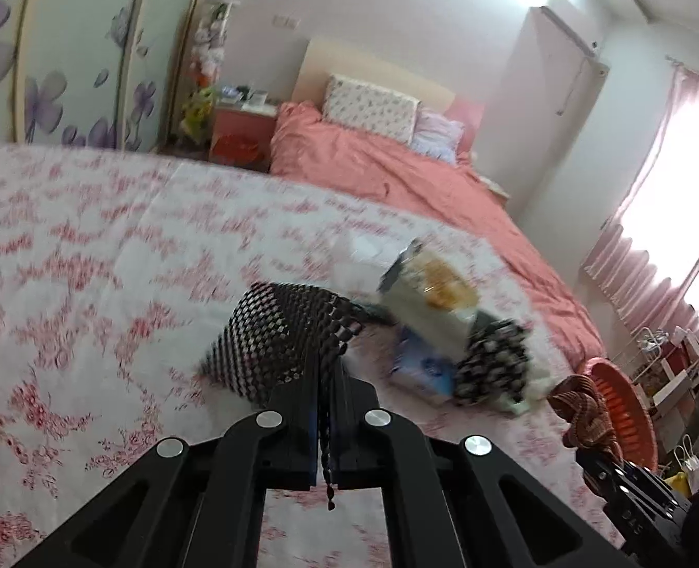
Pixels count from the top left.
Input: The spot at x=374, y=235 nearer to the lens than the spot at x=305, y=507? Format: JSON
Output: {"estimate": false}
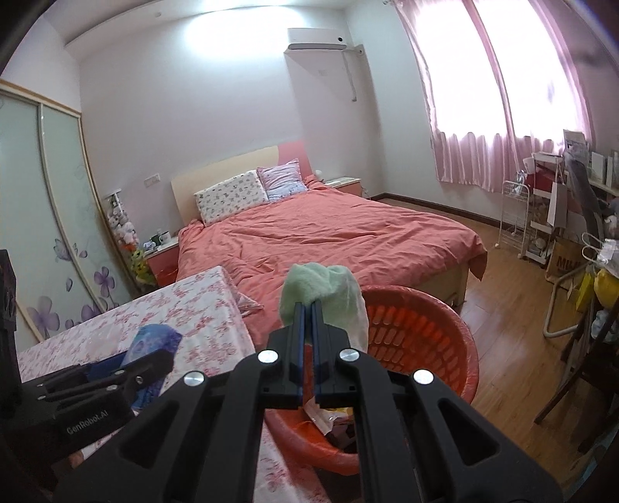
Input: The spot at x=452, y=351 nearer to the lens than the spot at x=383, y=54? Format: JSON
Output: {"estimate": true}
